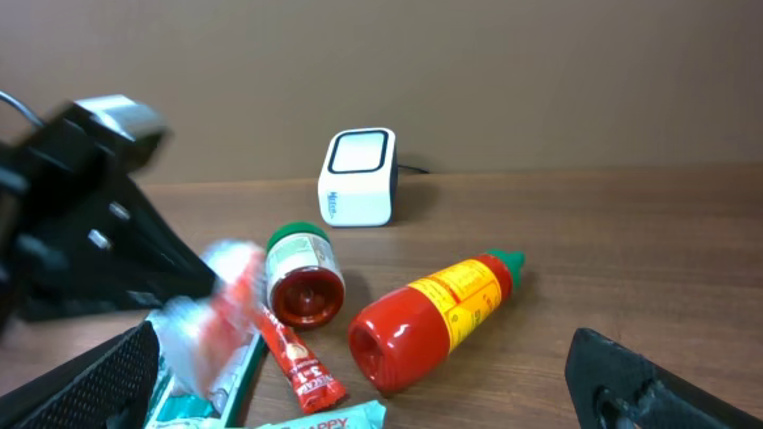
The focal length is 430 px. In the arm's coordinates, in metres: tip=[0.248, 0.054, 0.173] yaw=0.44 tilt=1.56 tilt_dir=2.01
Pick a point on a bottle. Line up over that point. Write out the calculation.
Bottle: pixel (408, 330)
Spot straight below the gripper: below the image
Gap right in the image ≈ 0.011 m
Gap up in the image ≈ 0.141 m
Image right, in the arm's axes = (cos(yaw), sin(yaw)) = (cos(0.44), sin(0.44)) = (0.905, 0.426)
Image up, in the arm's axes = (-sin(yaw), cos(yaw)) = (-0.426, 0.905)
Move = gap right × image right + gap up × image up = 0.011 × (0.905, 0.426) + 0.141 × (-0.426, 0.905) = (-0.050, 0.132) m
New position = tip + move = (0.248, 0.054) + (-0.050, 0.132) = (0.198, 0.186) m
Length of the move = √((-0.050)² + 0.132²) = 0.141 m
Lined up before moving (within 0.02 m)? 0.141 ≥ 0.02, so no
